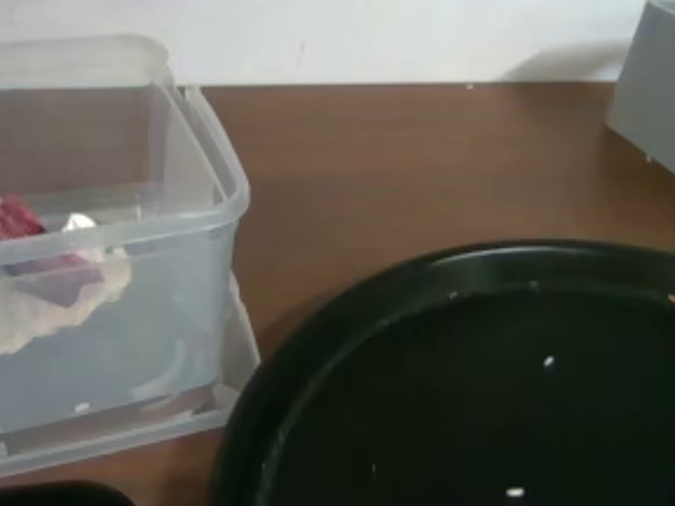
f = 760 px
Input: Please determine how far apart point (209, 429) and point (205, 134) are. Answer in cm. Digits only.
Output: 12.3
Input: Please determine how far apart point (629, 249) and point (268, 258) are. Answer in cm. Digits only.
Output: 19.8
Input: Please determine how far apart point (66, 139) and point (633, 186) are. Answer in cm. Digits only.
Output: 37.6
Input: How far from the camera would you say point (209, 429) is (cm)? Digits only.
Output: 32.1
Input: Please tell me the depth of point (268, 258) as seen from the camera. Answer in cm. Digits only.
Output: 42.8
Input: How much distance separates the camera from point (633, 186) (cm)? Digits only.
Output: 53.4
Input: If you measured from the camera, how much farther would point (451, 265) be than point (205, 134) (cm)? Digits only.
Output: 8.8
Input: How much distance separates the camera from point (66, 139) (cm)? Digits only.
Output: 41.5
